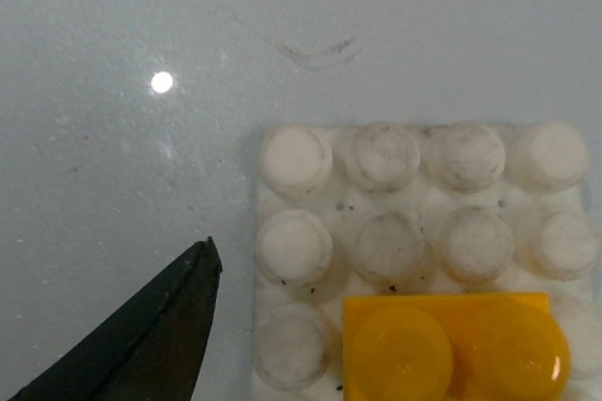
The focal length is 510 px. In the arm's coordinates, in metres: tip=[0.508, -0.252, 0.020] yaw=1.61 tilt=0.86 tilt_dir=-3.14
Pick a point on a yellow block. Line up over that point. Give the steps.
Yellow block: pixel (419, 353)
Spot straight below the gripper: (380, 257)
Gap right in the image: about 0.006 m
Gap up in the image: about -0.024 m
Image right, in the arm's axes = (cos(yaw), sin(yaw)) = (cos(1.61), sin(1.61)) = (-0.039, 0.999)
Image up, in the arm's axes = (-sin(yaw), cos(yaw)) = (-0.999, -0.039)
Move = gap right * image right + gap up * image up = 0.006 * (-0.039, 0.999) + (-0.024) * (-0.999, -0.039) = (0.024, 0.007) m
Target = tip + move = (0.508, -0.252) + (0.024, 0.007) = (0.532, -0.245) m
Length of the move = sqrt(0.024^2 + 0.007^2) = 0.025 m
Lined up to begin with (within 0.02 m)? 0.025 >= 0.02, so no
